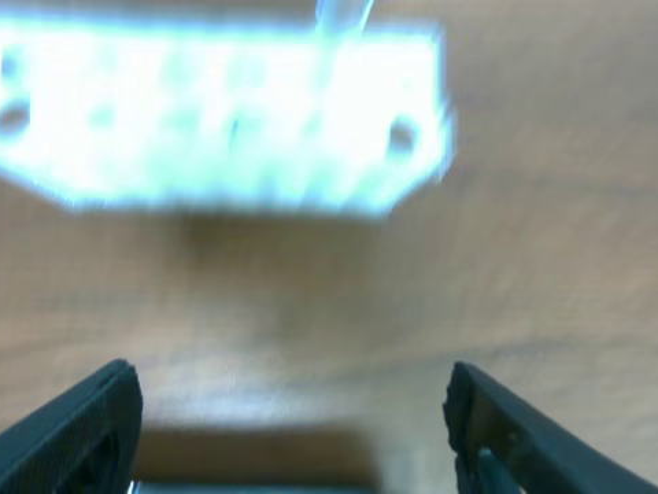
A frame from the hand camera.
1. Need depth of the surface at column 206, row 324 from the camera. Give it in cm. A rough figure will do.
25 cm
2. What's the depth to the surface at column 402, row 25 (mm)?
296 mm
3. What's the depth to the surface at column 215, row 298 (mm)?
254 mm
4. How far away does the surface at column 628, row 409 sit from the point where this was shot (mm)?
279 mm
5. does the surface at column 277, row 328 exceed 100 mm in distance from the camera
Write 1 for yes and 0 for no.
1
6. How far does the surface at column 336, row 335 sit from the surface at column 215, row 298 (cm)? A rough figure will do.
7 cm
